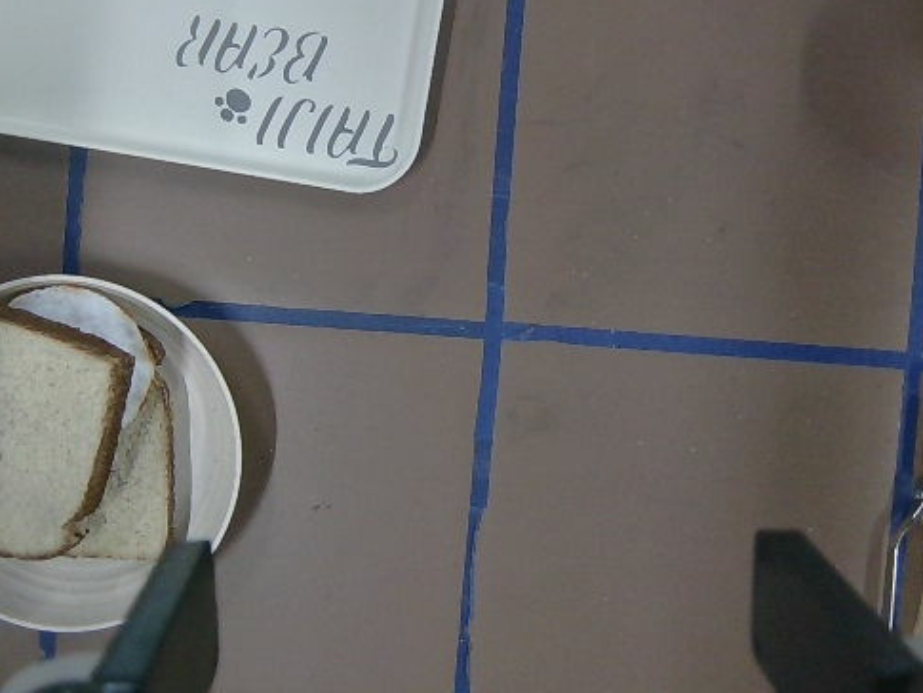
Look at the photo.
> How far off is the plate at pixel [63, 596] from whoever took this picture? Measure in centimeters. A rough figure will do. Just the number.
51
> How far off is the bread at pixel [31, 389] from whoever took this picture? Measure in centimeters. A rough figure will do. Just the number.
46
> In the gripper's frame, what is the left/right and up/down move toward the plate at pixel [63, 596]? Measure in centimeters. A rough figure will do. Just the number. Count left and up as positive.
(21, -18)
